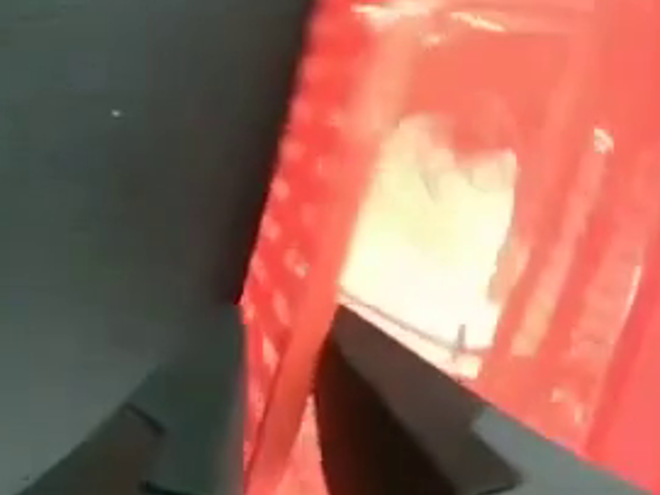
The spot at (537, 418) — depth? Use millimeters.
~174 millimeters

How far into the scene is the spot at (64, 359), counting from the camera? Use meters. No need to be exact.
~0.14 meters

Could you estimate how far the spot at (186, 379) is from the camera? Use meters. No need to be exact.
~0.08 meters

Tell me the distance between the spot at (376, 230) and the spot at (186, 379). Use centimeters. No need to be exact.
~8 centimeters

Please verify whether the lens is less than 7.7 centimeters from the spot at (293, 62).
no

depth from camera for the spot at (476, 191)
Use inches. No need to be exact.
~6 inches

